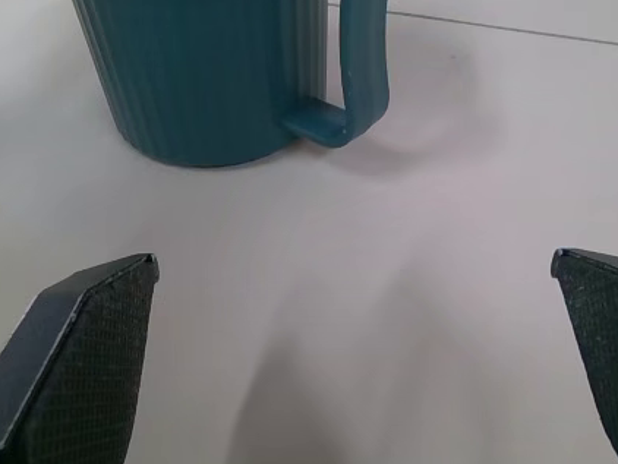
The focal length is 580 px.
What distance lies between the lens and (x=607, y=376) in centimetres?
8.6

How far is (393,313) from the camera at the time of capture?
0.484 feet

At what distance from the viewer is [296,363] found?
0.14 meters

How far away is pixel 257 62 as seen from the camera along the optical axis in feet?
0.55

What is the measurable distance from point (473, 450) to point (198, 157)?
119 millimetres

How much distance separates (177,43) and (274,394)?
9.7cm

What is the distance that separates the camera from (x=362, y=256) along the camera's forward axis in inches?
6.36

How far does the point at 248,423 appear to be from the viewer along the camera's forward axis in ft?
0.42

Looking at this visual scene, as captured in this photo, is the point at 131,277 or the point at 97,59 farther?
the point at 97,59

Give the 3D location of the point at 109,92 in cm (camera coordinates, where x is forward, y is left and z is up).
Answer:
(18.9, 6.5, 4.6)

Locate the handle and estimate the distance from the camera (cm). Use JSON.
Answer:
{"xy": [368, 18], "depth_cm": 15.4}

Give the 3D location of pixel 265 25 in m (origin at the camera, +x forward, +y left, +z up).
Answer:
(0.161, 0.012, 0.057)

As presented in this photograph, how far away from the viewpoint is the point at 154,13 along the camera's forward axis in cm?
15.3

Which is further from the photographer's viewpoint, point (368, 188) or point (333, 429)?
point (368, 188)

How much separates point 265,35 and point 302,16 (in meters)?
0.01

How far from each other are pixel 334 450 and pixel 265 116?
10.3cm

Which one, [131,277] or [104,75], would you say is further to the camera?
[104,75]

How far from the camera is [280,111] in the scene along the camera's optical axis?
0.18 m
